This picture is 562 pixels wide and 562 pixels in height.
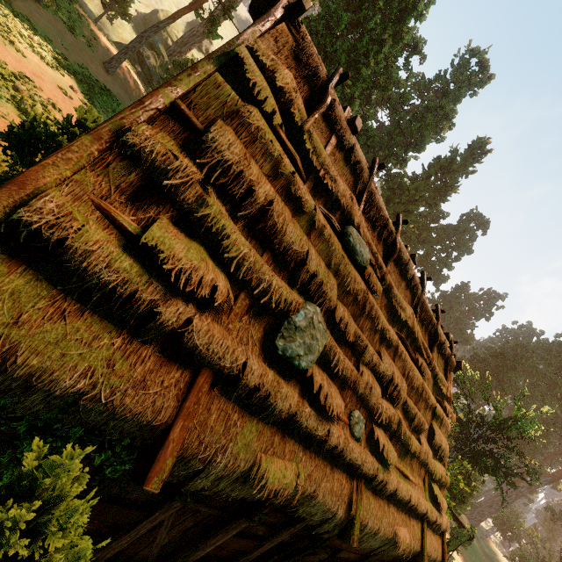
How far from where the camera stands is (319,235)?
4.61 meters

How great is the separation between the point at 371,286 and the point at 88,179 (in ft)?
16.3

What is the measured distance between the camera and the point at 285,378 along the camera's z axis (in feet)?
12.4

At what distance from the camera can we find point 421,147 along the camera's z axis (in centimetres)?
4000

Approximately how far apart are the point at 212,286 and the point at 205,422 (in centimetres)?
141

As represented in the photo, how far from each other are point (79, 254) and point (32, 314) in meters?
0.51

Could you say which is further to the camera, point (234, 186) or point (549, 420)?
point (549, 420)

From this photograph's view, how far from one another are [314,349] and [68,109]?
16.3 m

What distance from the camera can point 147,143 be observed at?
257 cm

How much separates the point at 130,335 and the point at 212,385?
3.35ft

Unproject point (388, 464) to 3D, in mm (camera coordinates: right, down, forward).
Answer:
(2254, 3854, 5887)

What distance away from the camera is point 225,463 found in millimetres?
3014

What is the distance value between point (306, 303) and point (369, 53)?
1165 inches

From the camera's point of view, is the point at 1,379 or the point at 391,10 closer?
the point at 1,379

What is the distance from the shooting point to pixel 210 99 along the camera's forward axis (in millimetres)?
3350

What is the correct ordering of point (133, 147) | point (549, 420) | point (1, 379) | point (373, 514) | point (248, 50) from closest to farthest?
point (1, 379) → point (133, 147) → point (248, 50) → point (373, 514) → point (549, 420)

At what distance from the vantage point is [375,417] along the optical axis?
559cm

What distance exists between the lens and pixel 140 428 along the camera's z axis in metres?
2.44

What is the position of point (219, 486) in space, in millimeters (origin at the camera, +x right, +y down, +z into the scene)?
(-697, 2319, 3164)

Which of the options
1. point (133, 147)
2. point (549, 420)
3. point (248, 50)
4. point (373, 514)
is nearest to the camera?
point (133, 147)

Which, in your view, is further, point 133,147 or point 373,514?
point 373,514

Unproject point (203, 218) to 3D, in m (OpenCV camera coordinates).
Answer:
(-0.83, -0.67, 2.98)

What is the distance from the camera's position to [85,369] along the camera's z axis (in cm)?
215
